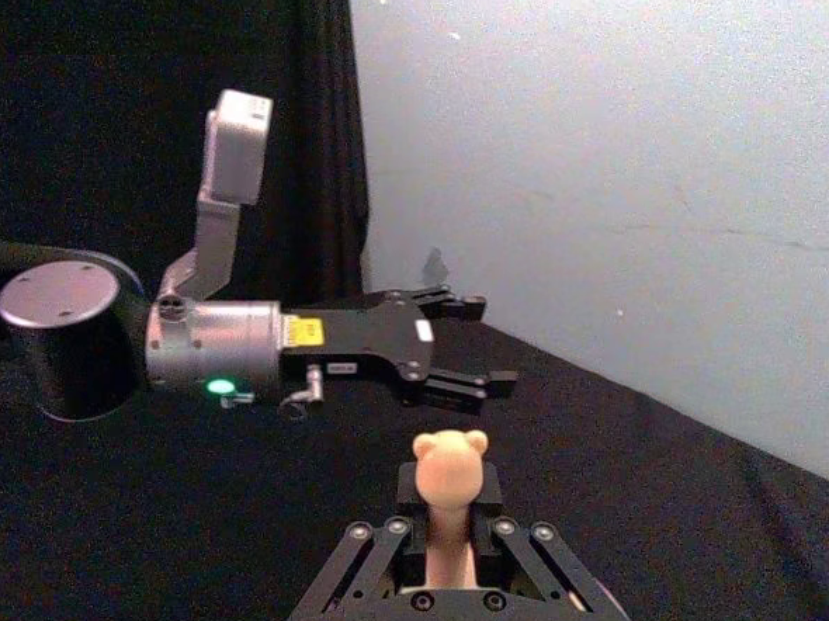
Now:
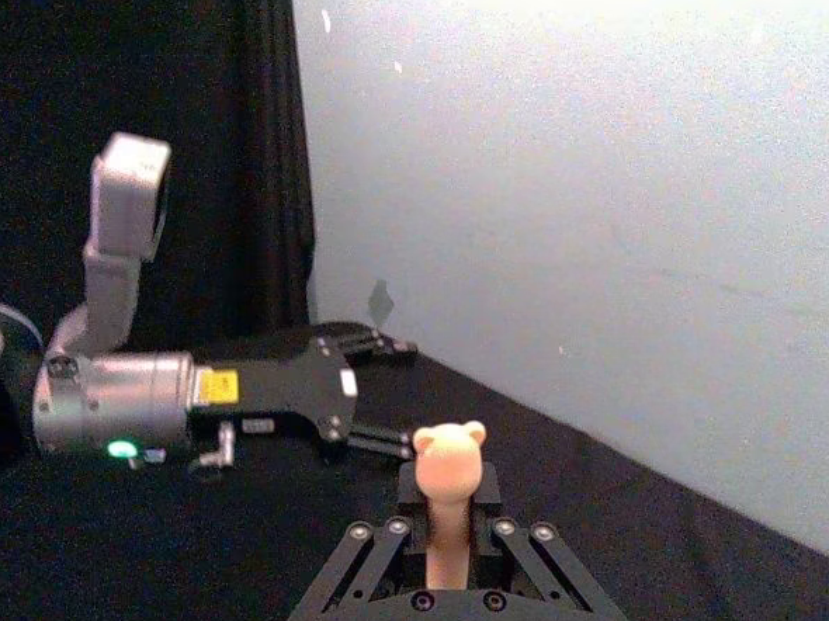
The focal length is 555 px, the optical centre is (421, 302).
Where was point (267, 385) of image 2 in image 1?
[349, 331]
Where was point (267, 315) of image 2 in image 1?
[325, 285]
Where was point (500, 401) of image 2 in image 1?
[556, 361]
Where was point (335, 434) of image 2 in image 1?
[414, 376]
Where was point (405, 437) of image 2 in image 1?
[479, 380]
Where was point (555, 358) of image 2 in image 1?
[612, 319]
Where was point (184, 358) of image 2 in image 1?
[274, 306]
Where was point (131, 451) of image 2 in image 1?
[228, 387]
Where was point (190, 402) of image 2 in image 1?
[280, 345]
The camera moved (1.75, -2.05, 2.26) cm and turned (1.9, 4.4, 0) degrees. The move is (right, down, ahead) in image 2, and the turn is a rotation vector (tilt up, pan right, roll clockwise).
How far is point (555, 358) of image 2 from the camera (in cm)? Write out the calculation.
In image 1: (612, 319)
Lens distortion: small
With the camera's turn undone = (612, 319) rotated by (-1.9, -4.4, 0) degrees = (566, 337)
Disparity in y = 337 - 358 = -21 px
Pixels from centre = 337 - 302 = 35 px
Depth = (focal length * move down - pixels from centre * move ahead) / disparity = (555 * (-2.05) - 35 * 2.26) / (-21) = (-1137.75 - 79.1) / (-21) = -1216.85 / (-21) = 57.9 cm
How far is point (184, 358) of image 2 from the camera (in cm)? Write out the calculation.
In image 1: (274, 306)
Lens distortion: small
With the camera's turn undone = (274, 306) rotated by (-1.9, -4.4, 0) degrees = (227, 325)
Disparity in x = 227 - 184 = 43 px
Pixels from centre = 227 - 421 = -194 px
Depth = (focal length * move right - pixels from centre * move ahead) / disparity = (555 * 1.75 - (-194) * 2.26) / 43 = (971.25 - (-438.44)) / 43 = 1409.69 / 43 = 32.8 cm
